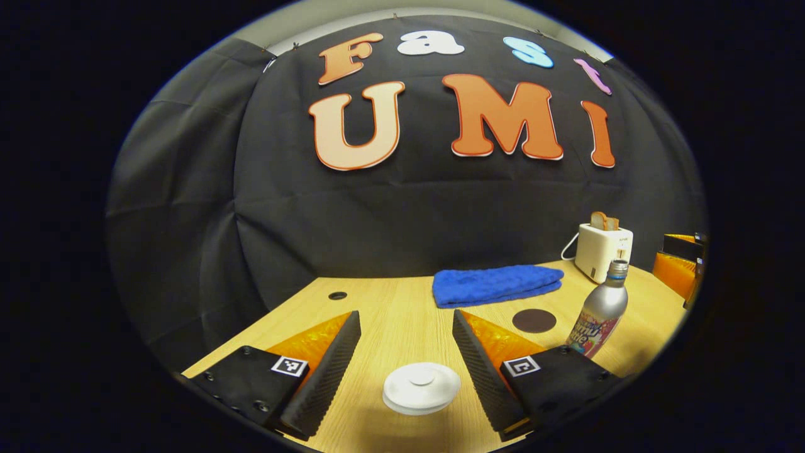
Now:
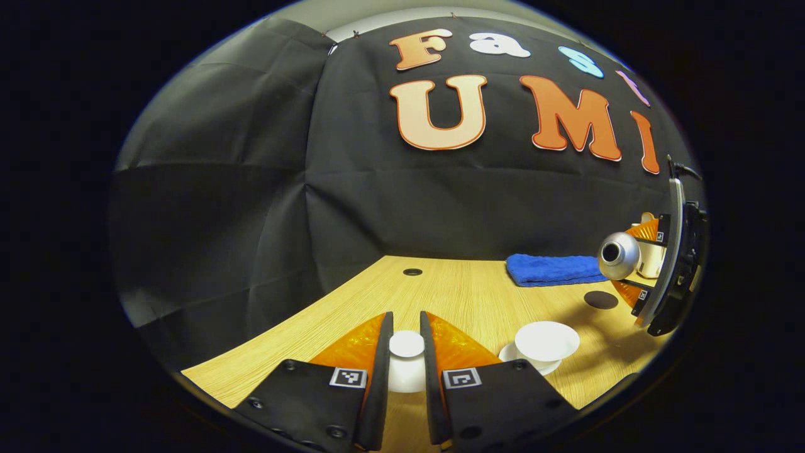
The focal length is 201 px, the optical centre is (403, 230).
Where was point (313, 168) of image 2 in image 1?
[241, 197]
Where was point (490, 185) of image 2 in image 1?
[407, 202]
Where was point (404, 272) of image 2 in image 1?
[329, 296]
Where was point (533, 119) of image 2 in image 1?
[454, 124]
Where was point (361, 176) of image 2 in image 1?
[283, 201]
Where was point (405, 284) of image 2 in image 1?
[326, 310]
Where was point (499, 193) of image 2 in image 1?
[418, 209]
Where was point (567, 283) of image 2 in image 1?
[496, 301]
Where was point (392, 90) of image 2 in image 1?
[311, 108]
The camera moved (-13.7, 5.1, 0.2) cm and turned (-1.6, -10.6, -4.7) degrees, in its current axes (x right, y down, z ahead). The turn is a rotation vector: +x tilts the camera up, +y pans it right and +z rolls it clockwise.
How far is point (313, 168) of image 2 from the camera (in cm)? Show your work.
Same point in image 1: (241, 197)
Lens distortion: too large to triangulate
Depth ≈ 63.2 cm
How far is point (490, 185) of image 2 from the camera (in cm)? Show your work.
Same point in image 1: (407, 202)
Lens distortion: too large to triangulate
Depth ≈ 55.3 cm
